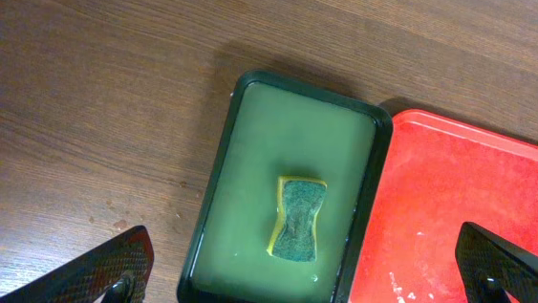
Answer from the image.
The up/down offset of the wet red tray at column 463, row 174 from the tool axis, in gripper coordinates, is 16.6 cm down.
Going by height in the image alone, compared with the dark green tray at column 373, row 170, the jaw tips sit lower.
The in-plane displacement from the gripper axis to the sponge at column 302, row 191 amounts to 0.5 cm left and 14.7 cm down.
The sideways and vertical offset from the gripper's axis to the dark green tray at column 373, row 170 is 8.2 cm right and 13.9 cm down.
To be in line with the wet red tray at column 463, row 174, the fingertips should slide 21.5 cm right.
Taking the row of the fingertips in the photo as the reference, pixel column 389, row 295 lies below it.
